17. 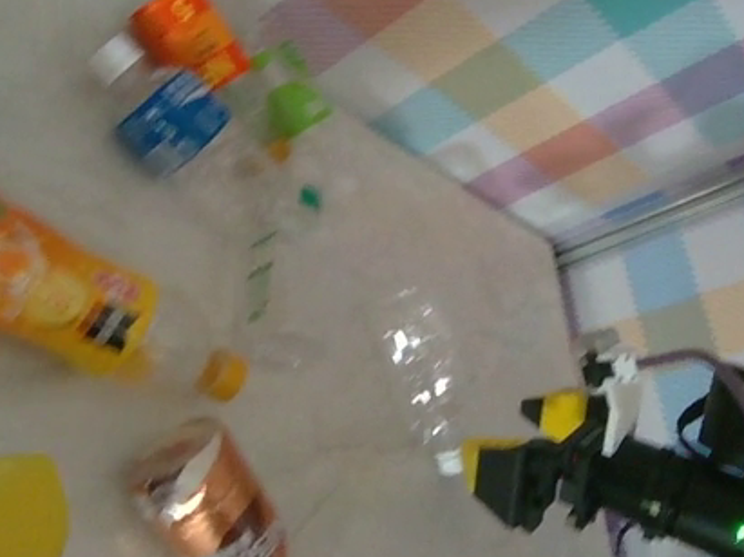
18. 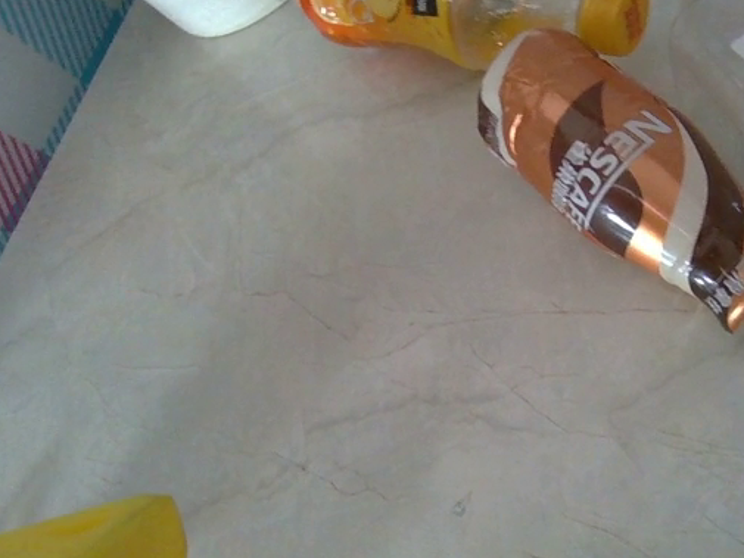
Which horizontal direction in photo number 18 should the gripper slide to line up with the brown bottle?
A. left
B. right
B. right

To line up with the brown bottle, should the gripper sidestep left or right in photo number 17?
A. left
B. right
A. left

